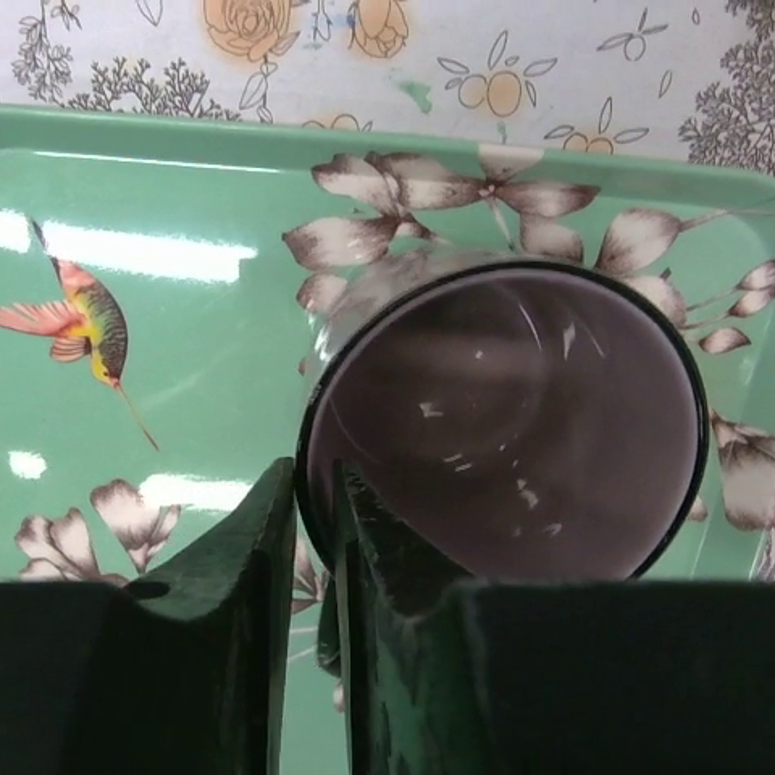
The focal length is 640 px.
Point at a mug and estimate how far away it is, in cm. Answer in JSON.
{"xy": [514, 399], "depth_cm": 18.9}
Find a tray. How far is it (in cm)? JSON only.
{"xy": [170, 217], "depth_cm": 20.2}
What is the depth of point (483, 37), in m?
0.192
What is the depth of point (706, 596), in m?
0.033
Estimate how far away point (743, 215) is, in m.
0.204
